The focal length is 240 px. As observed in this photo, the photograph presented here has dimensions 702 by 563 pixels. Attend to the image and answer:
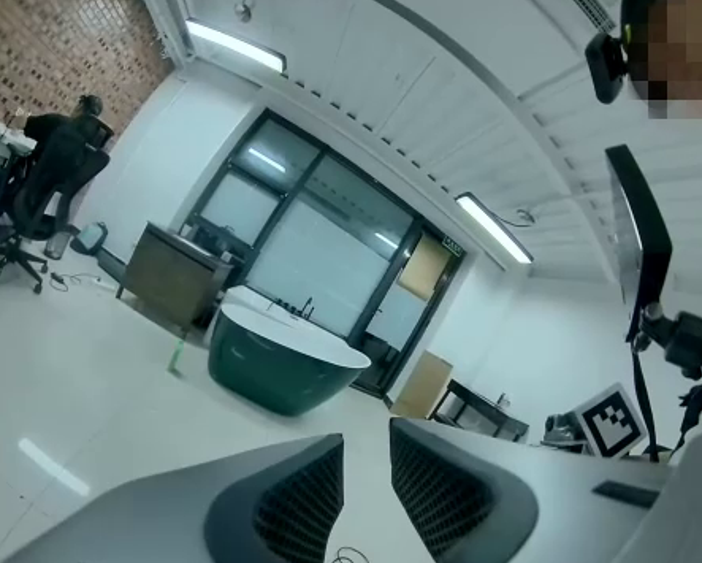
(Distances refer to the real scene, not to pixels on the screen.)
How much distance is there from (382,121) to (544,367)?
328.2 cm

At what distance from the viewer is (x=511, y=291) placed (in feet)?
9.846

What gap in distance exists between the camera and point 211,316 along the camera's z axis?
248.5cm

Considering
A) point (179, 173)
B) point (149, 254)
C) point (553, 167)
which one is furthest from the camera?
point (179, 173)

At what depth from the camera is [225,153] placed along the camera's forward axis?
252.1cm

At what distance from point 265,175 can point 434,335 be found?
295.9 cm

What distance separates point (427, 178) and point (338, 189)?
3.681 feet

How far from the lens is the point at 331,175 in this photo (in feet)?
9.834

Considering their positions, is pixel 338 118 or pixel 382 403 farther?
pixel 382 403

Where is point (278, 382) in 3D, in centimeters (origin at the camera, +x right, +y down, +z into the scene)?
(-50.7, 68.8, 152.0)

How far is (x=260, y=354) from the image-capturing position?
1503mm

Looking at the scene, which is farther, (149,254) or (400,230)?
(400,230)

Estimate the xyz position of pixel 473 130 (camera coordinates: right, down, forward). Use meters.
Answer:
(1.059, -1.369, 1.824)

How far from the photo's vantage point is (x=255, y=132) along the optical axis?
273.5cm

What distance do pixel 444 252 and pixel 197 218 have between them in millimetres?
3298

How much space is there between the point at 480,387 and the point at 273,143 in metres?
4.169

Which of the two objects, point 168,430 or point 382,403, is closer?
point 168,430

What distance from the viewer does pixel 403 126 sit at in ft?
7.457

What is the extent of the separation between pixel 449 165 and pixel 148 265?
3.088 meters

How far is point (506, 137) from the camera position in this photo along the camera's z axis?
5.442ft

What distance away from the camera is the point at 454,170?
2454mm

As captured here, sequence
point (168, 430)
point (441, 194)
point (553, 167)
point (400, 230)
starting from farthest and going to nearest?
point (400, 230)
point (441, 194)
point (553, 167)
point (168, 430)

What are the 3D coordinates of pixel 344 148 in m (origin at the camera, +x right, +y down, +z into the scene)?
(-0.089, -1.642, 2.786)
